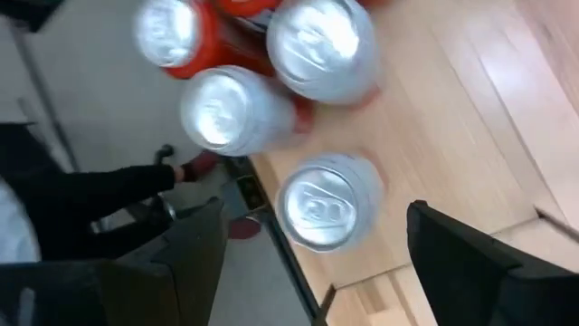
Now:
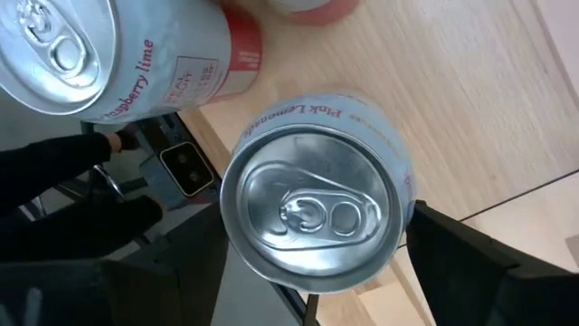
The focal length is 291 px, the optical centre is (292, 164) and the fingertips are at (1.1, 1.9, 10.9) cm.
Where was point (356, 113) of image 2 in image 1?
[350, 166]
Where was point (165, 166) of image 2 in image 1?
[238, 188]
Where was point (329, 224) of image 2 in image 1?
[327, 214]
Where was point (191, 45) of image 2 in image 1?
[275, 122]
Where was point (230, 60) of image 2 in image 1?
[294, 128]
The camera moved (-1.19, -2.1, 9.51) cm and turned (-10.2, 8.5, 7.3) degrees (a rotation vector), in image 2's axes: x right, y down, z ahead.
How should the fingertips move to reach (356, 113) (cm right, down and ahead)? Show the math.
Same point in image 1: (350, 166)
Lens distortion: small
Corrected for the turn = (350, 166) rotated by (10.2, -8.5, -7.3) degrees = (303, 110)
Shift in x = 303 - 356 = -53 px
Pixels from centre = 303 - 292 = 11 px
Depth = (focal length * move right - pixels from centre * move ahead) / shift = (291 * (-1.19) - 11 * 9.51) / (-53) = (-346.29 - 104.61) / (-53) = -450.9 / (-53) = 8.5 cm
Right of the camera = (x - centre x) * depth / focal length = (356 - 292) * 8.5 / 291 = 1.9 cm
Down from the camera = (y - centre y) * depth / focal length = (113 - 164) * 8.5 / 291 = -1.5 cm
Offset = (right, down, depth) - fingertips = (1.9, -1.5, 8.5) - (1.1, 1.9, 10.9) = (0.8, -3.4, -2.4) cm
Between the fingers? no
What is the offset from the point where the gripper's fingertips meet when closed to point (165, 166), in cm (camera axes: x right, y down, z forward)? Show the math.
Same point in image 1: (238, 188)
Lens distortion: small
Corrected for the turn = (238, 188) rotated by (10.2, -8.5, -7.3) degrees = (192, 146)
Shift in x = 192 - 165 = 27 px
Pixels from centre = 192 - 292 = -100 px
Depth = (focal length * move right - pixels from centre * move ahead) / shift = (291 * (-1.19) - (-100) * 9.51) / 27 = (-346.29 - (-951)) / 27 = 604.71 / 27 = 22.4 cm
Right of the camera = (x - centre x) * depth / focal length = (165 - 292) * 22.4 / 291 = -9.8 cm
Down from the camera = (y - centre y) * depth / focal length = (166 - 164) * 22.4 / 291 = 0.2 cm
Offset = (right, down, depth) - fingertips = (-9.8, 0.2, 22.4) - (1.1, 1.9, 10.9) = (-10.9, -1.7, 11.5) cm
Between the fingers? no
